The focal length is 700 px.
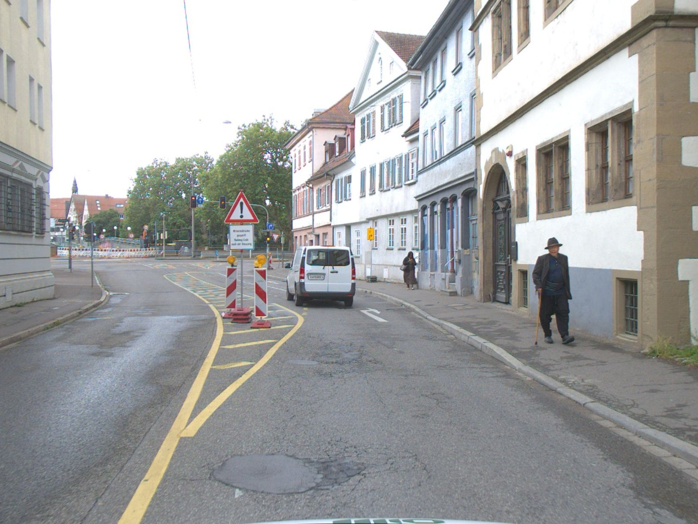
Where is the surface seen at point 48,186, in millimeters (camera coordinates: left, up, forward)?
(10715, 2573, 25154)

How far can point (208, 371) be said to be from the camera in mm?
9635

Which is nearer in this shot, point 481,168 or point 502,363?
point 502,363

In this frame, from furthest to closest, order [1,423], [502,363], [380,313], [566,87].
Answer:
[380,313], [566,87], [502,363], [1,423]

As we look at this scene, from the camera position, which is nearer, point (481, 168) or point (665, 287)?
point (665, 287)

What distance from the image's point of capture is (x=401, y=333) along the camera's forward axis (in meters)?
15.1

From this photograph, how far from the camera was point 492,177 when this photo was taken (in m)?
20.1

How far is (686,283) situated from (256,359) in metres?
6.47

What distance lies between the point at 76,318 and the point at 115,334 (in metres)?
5.27

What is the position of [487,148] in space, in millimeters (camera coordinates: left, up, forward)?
(-3977, 3109, 20180)

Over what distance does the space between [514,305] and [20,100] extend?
1560 cm

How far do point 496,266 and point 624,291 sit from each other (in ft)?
31.1

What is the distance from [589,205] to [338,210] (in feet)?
121

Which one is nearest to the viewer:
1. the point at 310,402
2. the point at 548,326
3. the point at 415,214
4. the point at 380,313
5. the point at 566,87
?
the point at 310,402

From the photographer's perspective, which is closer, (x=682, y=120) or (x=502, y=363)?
(x=682, y=120)

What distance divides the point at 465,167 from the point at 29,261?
14502 mm

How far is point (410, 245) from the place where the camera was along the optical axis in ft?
119

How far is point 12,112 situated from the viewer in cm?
2039

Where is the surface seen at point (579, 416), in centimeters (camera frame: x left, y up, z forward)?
(-235, -151, 720)

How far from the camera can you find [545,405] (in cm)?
777

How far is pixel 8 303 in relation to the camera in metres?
20.0

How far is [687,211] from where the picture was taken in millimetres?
10161

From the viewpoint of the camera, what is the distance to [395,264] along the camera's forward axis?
38.3 metres
